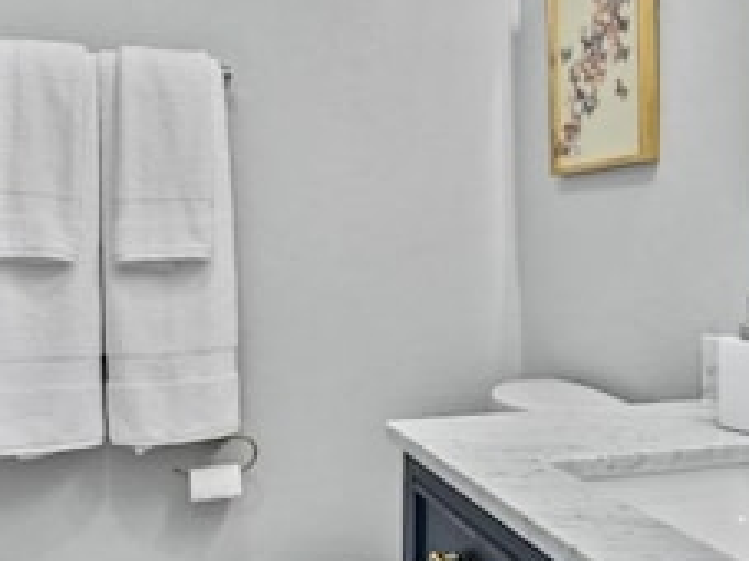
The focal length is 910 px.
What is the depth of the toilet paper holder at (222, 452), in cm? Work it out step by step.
Endpoints: (203, 462), (260, 445)
True size ≈ 12.5 cm
Size in pixels = √((260 − 203)² + (462 − 445)²) = 59 px
Distance = focal length × true size ÷ size in pixels = 910 × 12.5 ÷ 59 = 192.8 cm
